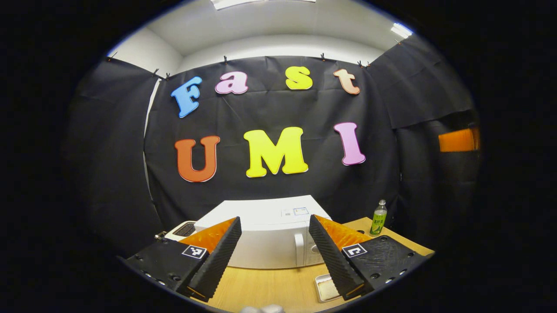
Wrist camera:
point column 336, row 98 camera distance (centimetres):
82.4
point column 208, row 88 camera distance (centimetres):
77.8
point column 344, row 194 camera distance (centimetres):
77.7
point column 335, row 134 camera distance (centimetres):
81.5
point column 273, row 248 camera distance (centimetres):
32.5
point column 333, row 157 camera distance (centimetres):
80.2
